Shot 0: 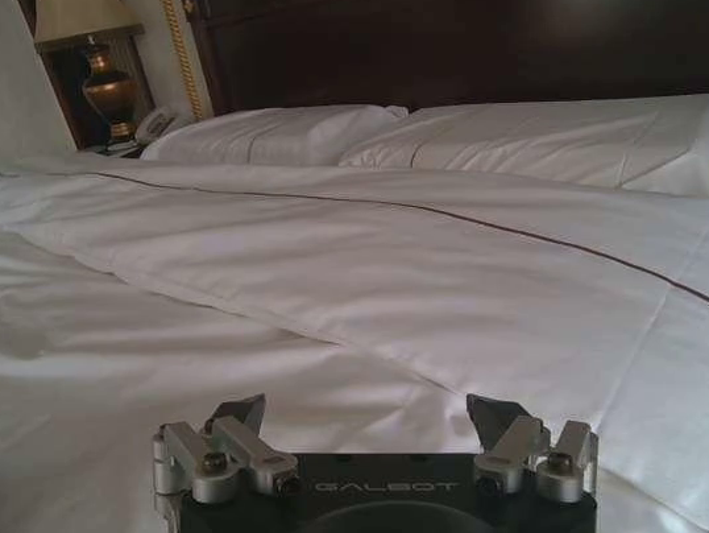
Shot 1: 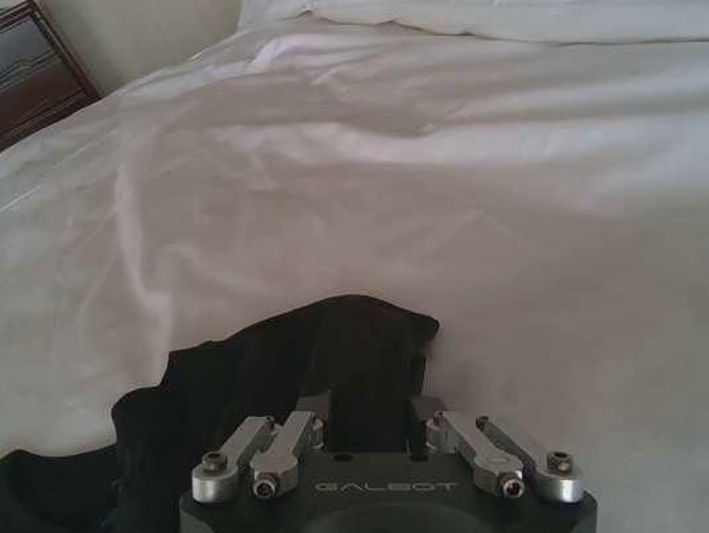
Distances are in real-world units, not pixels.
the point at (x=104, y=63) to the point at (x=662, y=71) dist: 10.3ft.
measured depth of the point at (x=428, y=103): 1.6ft.
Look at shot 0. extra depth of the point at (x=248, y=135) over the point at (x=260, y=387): 3.2ft.
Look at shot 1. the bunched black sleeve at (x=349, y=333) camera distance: 0.9ft.
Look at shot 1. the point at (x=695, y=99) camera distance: 1.1ft.
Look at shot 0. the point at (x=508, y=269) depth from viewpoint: 1.5ft.
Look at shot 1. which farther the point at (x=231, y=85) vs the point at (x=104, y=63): The point at (x=104, y=63).
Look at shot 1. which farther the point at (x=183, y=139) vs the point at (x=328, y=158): The point at (x=183, y=139).
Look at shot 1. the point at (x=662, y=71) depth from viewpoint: 1.2ft.
